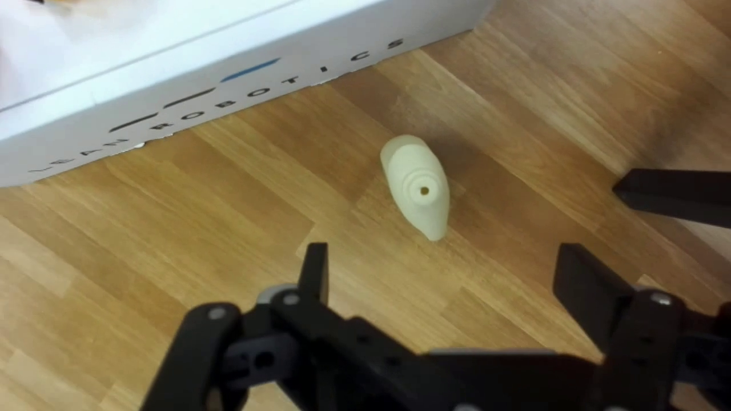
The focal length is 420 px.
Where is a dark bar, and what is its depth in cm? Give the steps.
Location: (679, 197)
Endpoints: (671, 216), (672, 170)
Size in pixels = √((672 − 671)² + (216 − 170)²) = 46 px
Actual size ≈ 2.5 cm
Distance from the camera = focal length × actual size / size in pixels = 420 × 2.5 / 46 = 22.8 cm
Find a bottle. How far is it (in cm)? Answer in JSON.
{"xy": [413, 176], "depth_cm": 19.6}
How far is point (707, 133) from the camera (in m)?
0.265
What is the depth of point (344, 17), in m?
0.162
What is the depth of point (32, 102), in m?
0.168
